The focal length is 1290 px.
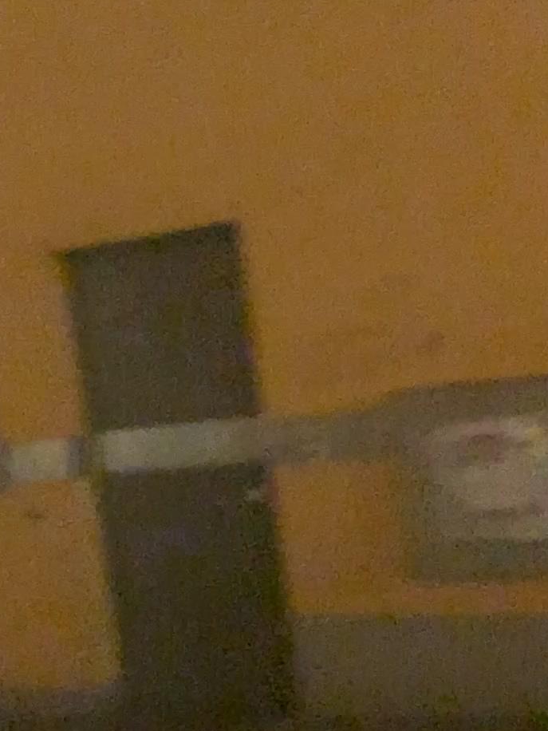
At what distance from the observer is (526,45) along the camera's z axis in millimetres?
4595

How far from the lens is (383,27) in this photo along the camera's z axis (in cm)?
479

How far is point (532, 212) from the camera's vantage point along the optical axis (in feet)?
15.2

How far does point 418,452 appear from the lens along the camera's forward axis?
16.0ft

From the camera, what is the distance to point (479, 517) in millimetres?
4790

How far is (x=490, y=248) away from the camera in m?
4.70

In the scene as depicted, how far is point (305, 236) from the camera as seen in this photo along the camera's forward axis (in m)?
4.99

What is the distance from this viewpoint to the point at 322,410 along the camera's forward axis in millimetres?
5011

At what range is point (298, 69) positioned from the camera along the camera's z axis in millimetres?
4936
